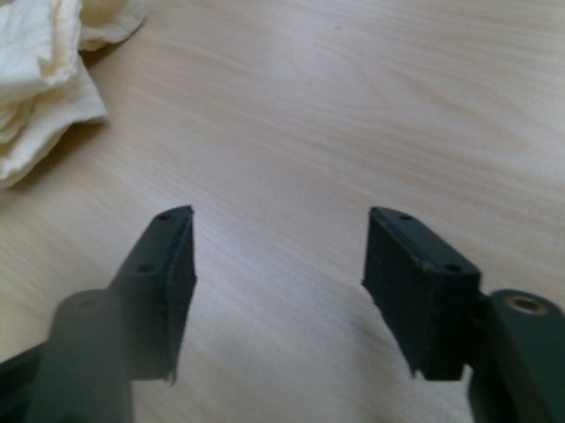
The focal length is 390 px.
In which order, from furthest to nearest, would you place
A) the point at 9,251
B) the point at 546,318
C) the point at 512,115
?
the point at 512,115, the point at 9,251, the point at 546,318

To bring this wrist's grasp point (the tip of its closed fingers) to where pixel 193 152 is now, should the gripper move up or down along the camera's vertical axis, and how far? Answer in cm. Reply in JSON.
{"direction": "up", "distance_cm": 3.3}

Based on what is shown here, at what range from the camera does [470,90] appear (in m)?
0.177

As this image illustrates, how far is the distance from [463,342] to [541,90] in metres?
0.146

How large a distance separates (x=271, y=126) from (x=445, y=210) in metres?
0.080

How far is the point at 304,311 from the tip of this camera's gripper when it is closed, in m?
0.030

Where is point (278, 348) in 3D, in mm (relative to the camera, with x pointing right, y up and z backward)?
(-2, -43, -120)

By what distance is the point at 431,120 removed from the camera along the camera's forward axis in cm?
16.8

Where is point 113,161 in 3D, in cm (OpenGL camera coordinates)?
(-7.7, 2.3, -16.9)

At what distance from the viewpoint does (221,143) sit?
0.557 ft

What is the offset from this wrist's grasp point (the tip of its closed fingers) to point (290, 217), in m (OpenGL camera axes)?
(0.005, 0.004, -0.033)

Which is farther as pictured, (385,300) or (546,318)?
(385,300)

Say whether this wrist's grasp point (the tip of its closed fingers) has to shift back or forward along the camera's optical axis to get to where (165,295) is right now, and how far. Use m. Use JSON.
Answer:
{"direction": "back", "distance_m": 0.045}

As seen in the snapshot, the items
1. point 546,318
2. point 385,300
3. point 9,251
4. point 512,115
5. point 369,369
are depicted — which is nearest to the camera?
point 546,318

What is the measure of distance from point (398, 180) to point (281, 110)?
0.063 meters

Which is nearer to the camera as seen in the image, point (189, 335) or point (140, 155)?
point (189, 335)

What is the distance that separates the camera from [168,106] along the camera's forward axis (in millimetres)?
186

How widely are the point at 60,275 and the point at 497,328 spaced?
13.9cm

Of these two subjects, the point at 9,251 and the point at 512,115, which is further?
the point at 512,115

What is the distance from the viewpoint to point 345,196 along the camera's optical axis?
5.89 inches

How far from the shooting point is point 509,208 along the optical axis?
14.2cm

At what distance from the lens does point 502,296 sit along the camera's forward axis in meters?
0.071

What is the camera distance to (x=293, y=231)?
14.2 cm

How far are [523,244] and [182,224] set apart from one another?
11.3cm

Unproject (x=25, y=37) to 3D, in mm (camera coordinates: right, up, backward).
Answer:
(-114, 77, -159)

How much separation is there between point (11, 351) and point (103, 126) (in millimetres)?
109

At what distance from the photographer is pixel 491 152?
0.514 feet
